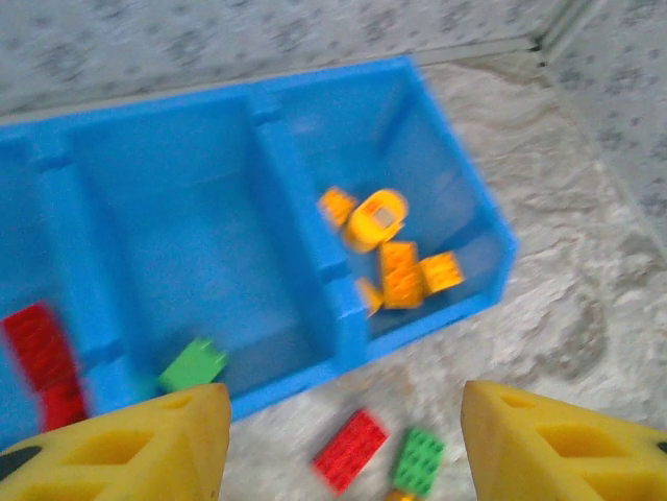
How far to go forward till I'm level with the small green brick near (418, 467)? No need to be exact. 161 mm
Determine the vertical component, in the gripper camera image, of the small green brick near (418, 467)'s offset from the gripper's pointing line. No need to be exact. 238 mm down
Where along the depth axis is the orange-yellow brick near (337, 204), counting from the camera? No need to be exact. 408 mm
How far should the hand move laterally to line up with the small green brick near (418, 467)? No need to be exact. 64 mm to the right
Lateral shift needed to align the end effector with the orange-yellow brick near (337, 204)? No need to be exact. 6 mm to the left
